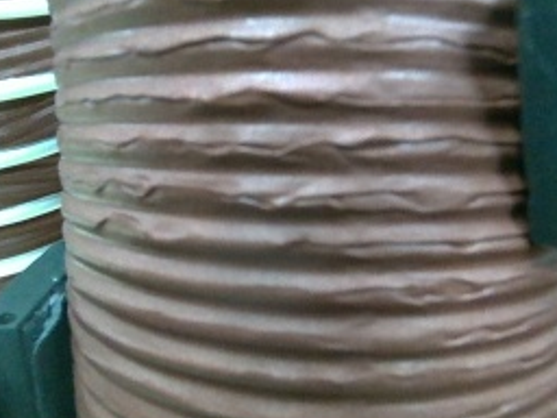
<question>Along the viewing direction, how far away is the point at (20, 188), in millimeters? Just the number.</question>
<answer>110</answer>
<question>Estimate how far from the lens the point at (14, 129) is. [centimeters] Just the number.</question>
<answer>10</answer>
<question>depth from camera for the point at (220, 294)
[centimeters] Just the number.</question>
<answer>5</answer>
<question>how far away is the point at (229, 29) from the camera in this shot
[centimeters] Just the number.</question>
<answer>5</answer>
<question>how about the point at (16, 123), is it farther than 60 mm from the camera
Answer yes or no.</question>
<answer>yes</answer>
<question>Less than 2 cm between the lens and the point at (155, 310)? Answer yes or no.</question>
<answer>no</answer>
